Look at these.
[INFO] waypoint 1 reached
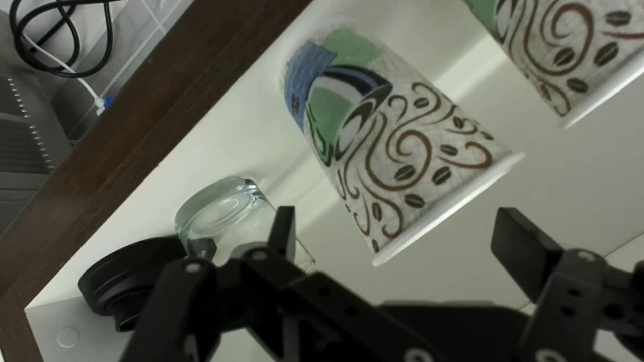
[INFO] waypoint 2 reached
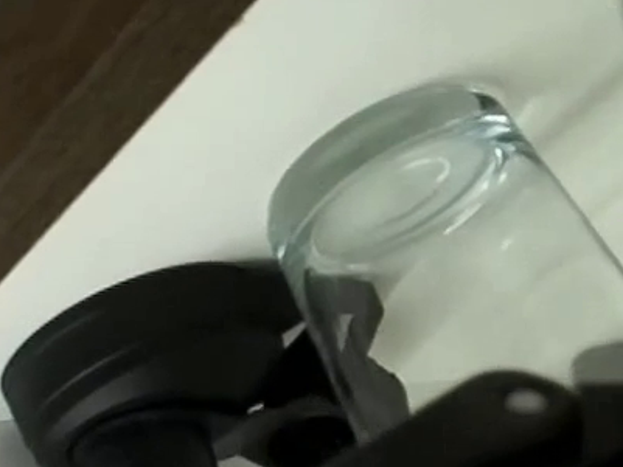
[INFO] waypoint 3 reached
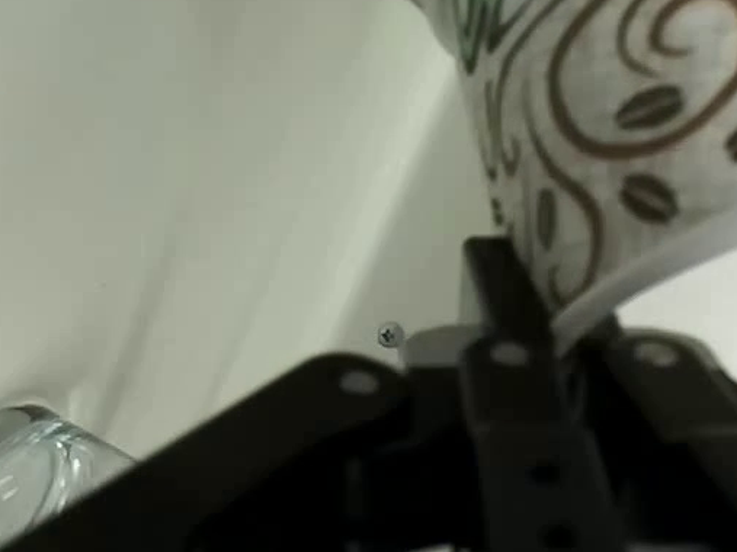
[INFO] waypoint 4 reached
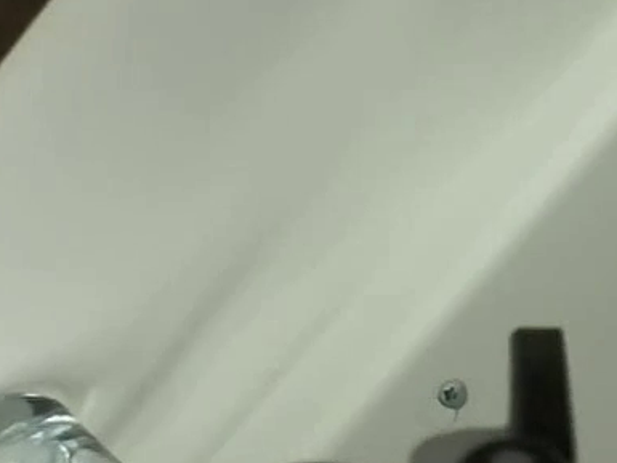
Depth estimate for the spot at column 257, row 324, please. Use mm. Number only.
411

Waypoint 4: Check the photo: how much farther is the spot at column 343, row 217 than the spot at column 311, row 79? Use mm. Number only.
83

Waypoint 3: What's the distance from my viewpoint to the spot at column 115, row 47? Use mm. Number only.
287

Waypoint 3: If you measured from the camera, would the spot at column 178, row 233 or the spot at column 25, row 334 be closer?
spot at column 25, row 334

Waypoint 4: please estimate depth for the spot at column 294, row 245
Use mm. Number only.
384

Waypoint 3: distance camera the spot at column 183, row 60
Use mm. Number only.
320

